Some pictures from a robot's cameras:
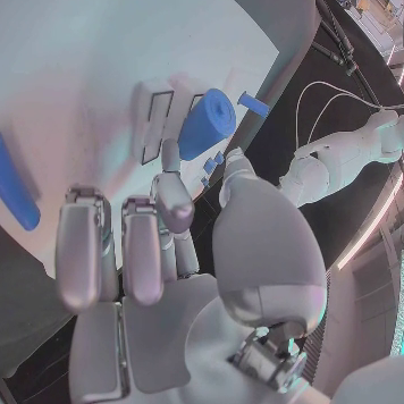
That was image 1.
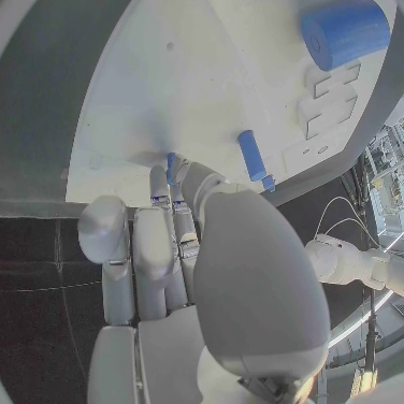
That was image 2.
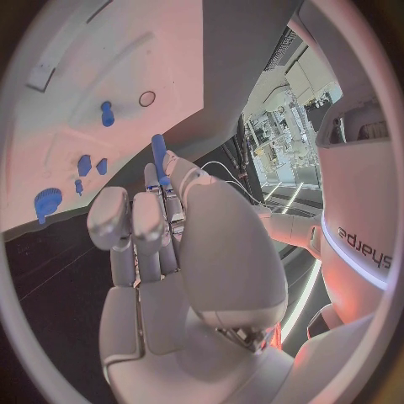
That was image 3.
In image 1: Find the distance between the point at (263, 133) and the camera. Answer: 685 mm
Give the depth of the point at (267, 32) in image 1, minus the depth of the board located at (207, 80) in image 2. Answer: 55 mm
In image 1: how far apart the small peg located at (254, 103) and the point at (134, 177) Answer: 182 mm
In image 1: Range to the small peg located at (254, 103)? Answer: 198 mm
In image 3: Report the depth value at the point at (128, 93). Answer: 91 mm
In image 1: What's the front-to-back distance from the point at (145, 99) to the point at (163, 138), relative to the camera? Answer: 37 mm
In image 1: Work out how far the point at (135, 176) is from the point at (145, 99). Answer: 72 mm
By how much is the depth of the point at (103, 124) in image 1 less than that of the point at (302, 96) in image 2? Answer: 35 mm
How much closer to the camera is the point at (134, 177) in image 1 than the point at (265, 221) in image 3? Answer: 243 mm
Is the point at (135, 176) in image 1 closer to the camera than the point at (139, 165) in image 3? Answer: yes
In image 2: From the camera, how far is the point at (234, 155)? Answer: 179 mm
